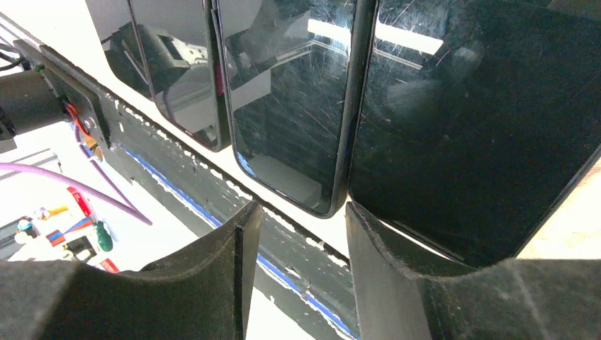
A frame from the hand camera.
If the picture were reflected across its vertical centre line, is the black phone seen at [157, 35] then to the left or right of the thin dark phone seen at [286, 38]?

right

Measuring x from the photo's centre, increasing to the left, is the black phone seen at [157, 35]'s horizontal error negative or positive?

positive

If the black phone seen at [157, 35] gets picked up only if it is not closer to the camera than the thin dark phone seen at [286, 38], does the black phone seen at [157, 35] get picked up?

yes

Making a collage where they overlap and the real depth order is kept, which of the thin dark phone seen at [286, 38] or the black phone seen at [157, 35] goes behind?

the black phone

